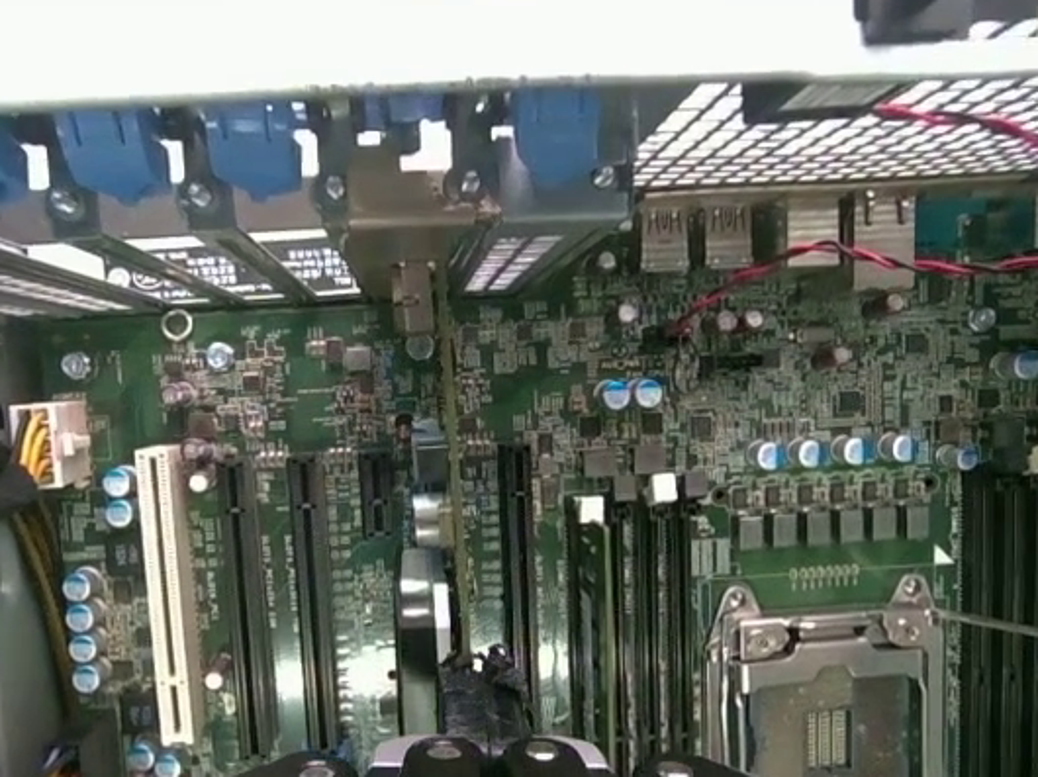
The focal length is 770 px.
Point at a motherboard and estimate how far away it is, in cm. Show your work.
Pixel: (702, 527)
Edge pixels: (59, 500), (971, 536)
Apparent size = √((971 − 59)² + (536 − 500)²) = 913 px
Actual size ≈ 27.9 cm
Distance = focal length × actual size / apparent size = 770 × 27.9 / 913 = 23.5 cm
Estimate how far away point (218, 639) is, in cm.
23.1
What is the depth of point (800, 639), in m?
0.236
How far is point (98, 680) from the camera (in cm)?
22.4
